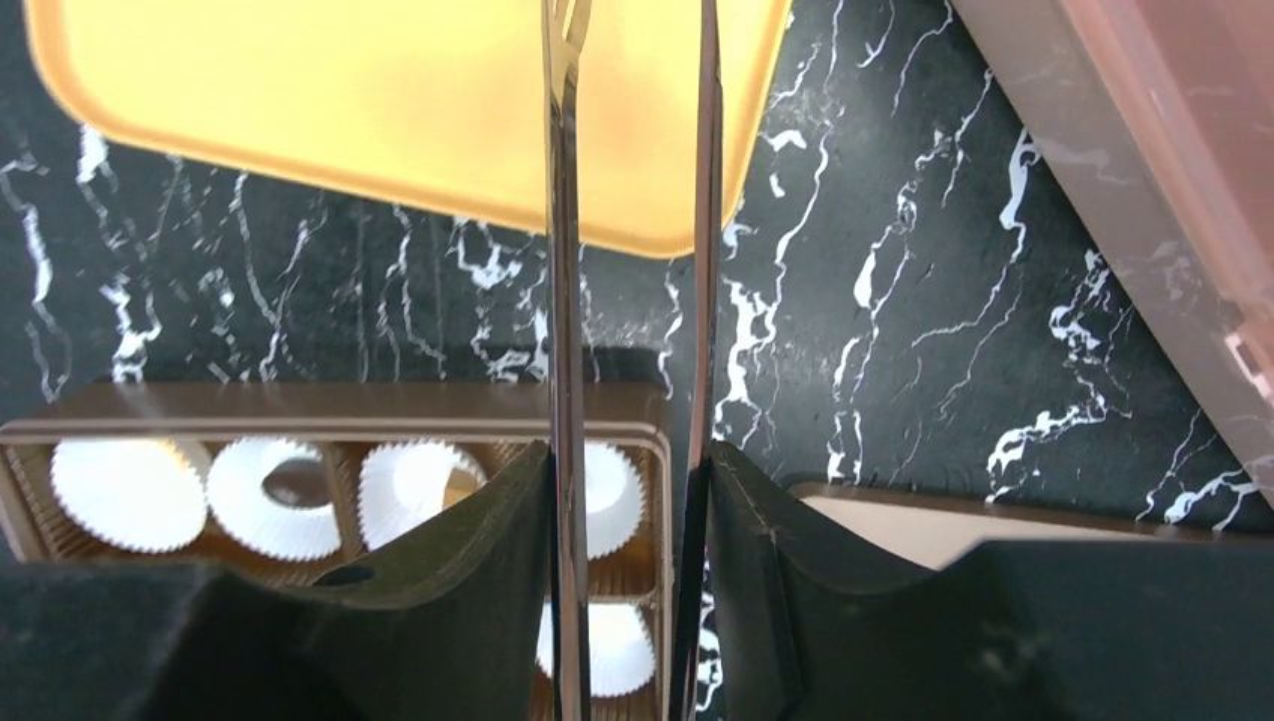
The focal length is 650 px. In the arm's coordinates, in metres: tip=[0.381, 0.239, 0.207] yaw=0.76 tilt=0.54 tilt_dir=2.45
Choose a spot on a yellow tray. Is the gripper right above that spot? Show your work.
Yellow tray: at (373, 96)
Where the gripper would land: (655, 283)
Gap right in the picture: about -0.125 m
Gap up in the picture: about 0.086 m
Picture right, in the arm's axes = (cos(yaw), sin(yaw)) = (cos(0.76), sin(0.76)) = (0.725, 0.689)
Picture up, in the arm's axes = (-sin(yaw), cos(yaw)) = (-0.689, 0.725)
Move = gap right * picture right + gap up * picture up = -0.125 * (0.725, 0.689) + 0.086 * (-0.689, 0.725) = (-0.150, -0.024) m
Target = tip + move = (0.381, 0.239) + (-0.150, -0.024) = (0.231, 0.215) m
Distance to move = sqrt((-0.150)^2 + (-0.024)^2) = 0.152 m
Lined up (within 0.02 m)? 0.152 >= 0.02, so no
